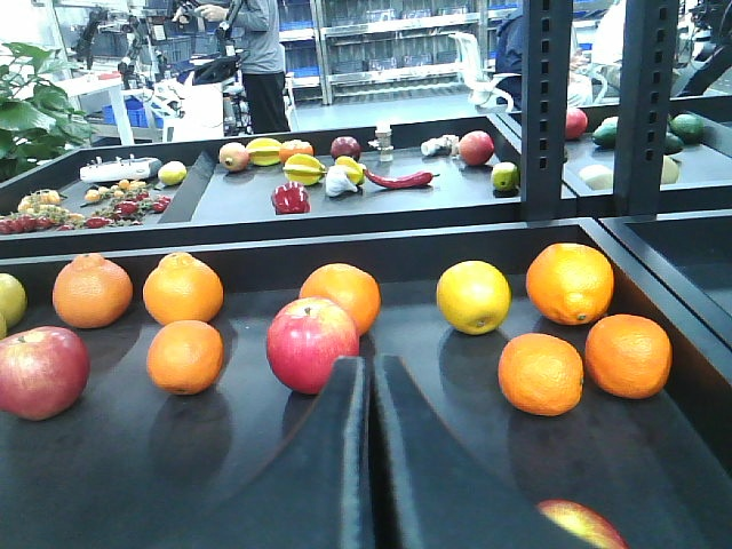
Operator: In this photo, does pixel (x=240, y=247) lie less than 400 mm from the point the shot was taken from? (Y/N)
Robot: N
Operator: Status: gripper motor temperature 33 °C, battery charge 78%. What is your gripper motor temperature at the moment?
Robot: My gripper motor temperature is 33 °C.
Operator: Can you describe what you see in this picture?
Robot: Black trays of fruit and vegetables are laid out in front of a dark gripper, with a plant, shelving and people in the background.
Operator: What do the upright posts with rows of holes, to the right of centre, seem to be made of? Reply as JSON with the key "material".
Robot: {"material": "metal"}
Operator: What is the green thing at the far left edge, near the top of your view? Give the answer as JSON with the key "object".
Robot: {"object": "leafy plant"}
